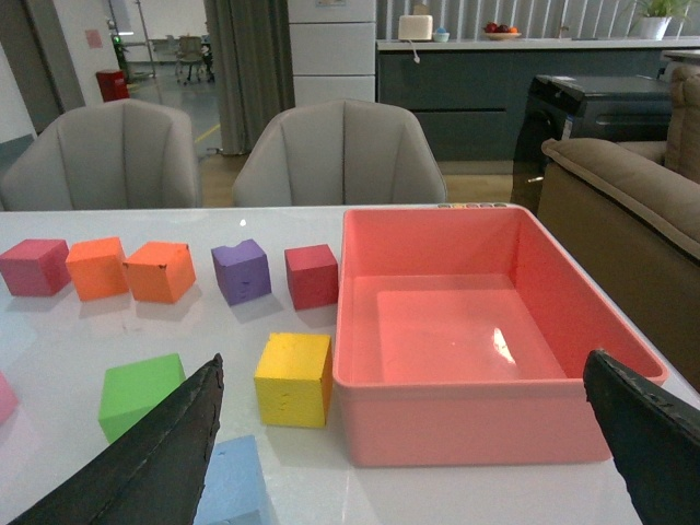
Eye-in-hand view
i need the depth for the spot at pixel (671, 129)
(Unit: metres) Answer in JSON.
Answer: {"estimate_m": 1.482}
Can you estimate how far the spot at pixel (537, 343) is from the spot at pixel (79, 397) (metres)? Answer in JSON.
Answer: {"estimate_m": 0.504}
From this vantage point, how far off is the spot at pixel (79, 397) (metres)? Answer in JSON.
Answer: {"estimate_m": 0.448}
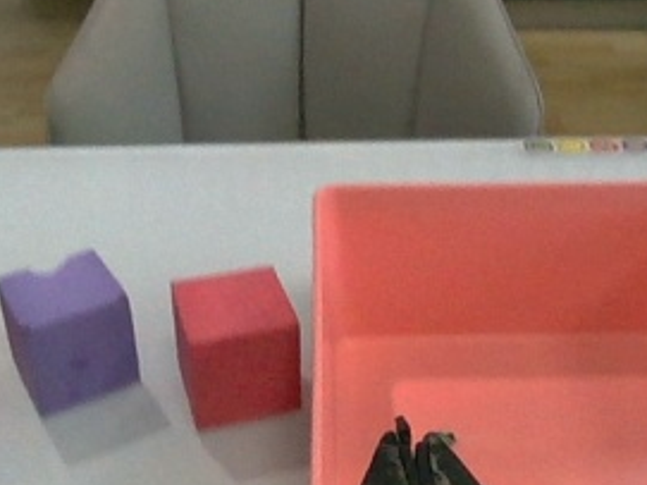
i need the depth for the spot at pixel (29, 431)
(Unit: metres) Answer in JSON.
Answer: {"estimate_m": 0.521}
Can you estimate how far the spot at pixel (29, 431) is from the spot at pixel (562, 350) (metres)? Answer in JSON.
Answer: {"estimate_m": 0.313}
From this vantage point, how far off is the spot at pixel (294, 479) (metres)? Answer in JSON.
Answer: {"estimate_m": 0.491}
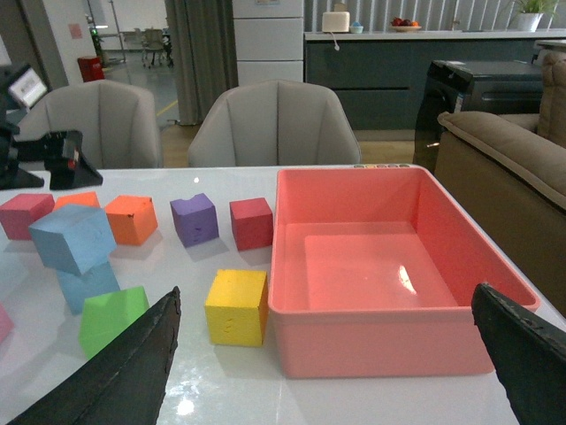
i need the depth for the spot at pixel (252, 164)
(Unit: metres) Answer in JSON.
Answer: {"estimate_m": 1.072}
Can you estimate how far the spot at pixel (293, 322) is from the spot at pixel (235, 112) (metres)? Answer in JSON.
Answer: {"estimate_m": 0.829}
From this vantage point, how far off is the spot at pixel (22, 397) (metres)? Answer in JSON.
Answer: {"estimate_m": 0.360}
